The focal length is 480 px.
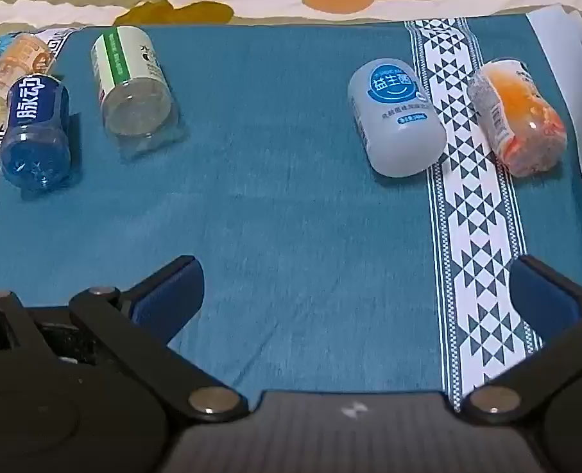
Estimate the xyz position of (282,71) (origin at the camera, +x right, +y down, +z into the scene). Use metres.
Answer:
(-0.010, -0.153, 0.428)

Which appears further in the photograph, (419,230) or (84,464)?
(419,230)

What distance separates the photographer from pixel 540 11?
1.449ft

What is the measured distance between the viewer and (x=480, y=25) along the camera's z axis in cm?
45.2

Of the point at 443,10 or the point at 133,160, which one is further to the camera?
the point at 443,10

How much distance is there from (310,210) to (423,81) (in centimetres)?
17.1

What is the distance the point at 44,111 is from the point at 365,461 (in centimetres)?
38.9

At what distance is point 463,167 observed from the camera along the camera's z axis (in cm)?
36.1

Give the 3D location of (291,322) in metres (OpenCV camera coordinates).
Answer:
(0.000, 0.057, 0.316)

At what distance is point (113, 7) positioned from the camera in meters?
0.82

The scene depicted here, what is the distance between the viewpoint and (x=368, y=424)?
58 millimetres

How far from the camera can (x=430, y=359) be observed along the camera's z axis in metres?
0.29

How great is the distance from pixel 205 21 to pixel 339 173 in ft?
1.78

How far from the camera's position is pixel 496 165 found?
36.0 cm

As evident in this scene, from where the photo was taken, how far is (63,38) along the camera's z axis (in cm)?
48.4

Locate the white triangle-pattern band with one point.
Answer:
(465, 190)

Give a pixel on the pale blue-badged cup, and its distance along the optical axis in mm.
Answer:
(398,119), 317 mm

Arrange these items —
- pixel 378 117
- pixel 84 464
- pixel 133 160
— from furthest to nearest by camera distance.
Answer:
1. pixel 133 160
2. pixel 378 117
3. pixel 84 464

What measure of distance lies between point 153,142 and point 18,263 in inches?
6.23

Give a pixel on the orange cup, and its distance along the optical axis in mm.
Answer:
[516, 119], 316 mm
